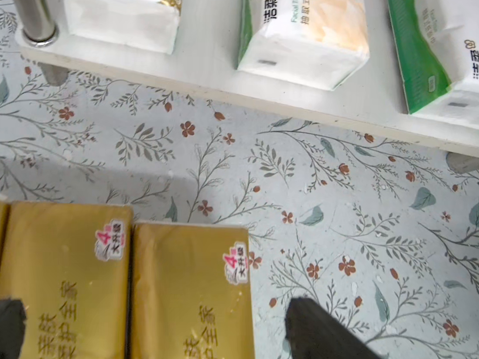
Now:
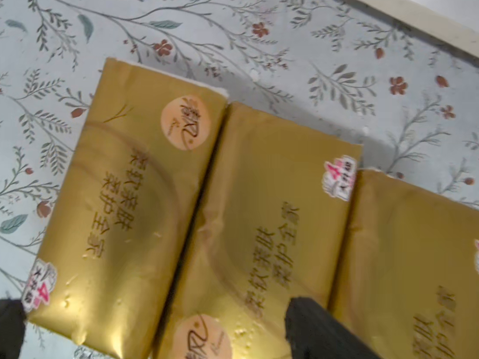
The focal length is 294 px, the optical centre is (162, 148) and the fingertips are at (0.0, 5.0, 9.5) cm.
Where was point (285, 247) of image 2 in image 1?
[68, 325]
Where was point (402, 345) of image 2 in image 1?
out of view
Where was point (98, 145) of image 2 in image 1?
out of view
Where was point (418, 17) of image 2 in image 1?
[163, 84]
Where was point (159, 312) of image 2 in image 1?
out of view
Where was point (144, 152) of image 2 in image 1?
out of view
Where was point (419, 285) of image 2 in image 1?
[184, 312]
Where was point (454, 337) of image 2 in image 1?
[218, 347]
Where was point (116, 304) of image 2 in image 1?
out of view
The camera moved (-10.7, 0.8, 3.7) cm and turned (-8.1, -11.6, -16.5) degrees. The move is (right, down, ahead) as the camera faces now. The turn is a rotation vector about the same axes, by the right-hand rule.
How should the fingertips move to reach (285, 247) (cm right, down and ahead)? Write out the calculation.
Match in image 1: (68, 325)
Lens distortion: small
With the camera's turn undone = (68, 325) rotated by (8.1, 11.6, 16.5) degrees = (99, 244)
Parallax in x = 99 − 285 = -186 px
Pixels from centre = 99 − 162 = -63 px
Depth = (focal length × move right − pixels from centre × move ahead) / parallax = (294 × (-10.7) − (-63) × 3.7) / (-186) = (-3145.8 − (-233.1)) / (-186) = -2912.7 / (-186) = 15.7 cm
Right of the camera ≈ 6.6 cm
Down from the camera ≈ 5.0 cm
From the fingertips = (right, down, depth) − fingertips = (6.6, 5.0, 15.7) − (0.0, 5.0, 9.5) = (6.6, 0.0, 6.2) cm
Would the fingertips close on that exact spot? no
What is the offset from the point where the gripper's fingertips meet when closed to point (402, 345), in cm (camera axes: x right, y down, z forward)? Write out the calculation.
Match in image 1: out of view, so can't triangulate
Estimated depth ≈ 14.9 cm
Right of the camera ≈ 12.2 cm
Down from the camera ≈ 9.4 cm
From the fingertips = (right, down, depth) − fingertips = (12.2, 9.4, 14.9) − (0.0, 5.0, 9.5) = (12.2, 4.4, 5.4) cm
Would the fingertips close on that exact spot? no
